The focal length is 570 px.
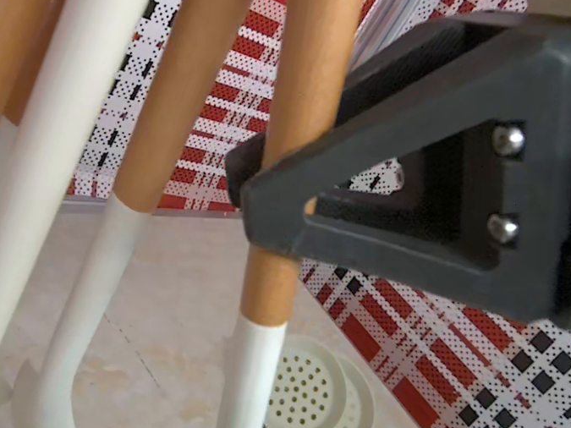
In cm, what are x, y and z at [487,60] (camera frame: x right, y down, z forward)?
(4.6, -3.4, 14.1)

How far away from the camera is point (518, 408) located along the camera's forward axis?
0.764m

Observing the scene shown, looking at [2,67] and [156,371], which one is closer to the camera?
[2,67]

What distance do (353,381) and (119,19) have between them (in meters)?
0.572

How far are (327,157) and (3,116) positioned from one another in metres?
0.104

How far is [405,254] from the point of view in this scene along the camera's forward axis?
0.495 ft

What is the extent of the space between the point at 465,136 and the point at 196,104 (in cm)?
7.8

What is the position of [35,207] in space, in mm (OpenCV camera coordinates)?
(-74, -2, 159)

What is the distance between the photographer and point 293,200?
14.4 centimetres

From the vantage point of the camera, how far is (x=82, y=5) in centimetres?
14.0

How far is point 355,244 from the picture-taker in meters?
0.149

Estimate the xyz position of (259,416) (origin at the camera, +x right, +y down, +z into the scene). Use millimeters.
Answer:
(-9, 58, 178)

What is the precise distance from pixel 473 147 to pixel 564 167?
0.82 inches

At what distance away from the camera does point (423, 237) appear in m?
0.158

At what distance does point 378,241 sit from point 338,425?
49.3cm

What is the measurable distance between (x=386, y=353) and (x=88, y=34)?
78.9 cm

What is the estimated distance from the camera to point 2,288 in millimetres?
168

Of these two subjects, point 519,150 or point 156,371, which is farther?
point 156,371

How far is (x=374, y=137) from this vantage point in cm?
14.1

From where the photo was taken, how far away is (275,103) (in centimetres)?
14.9
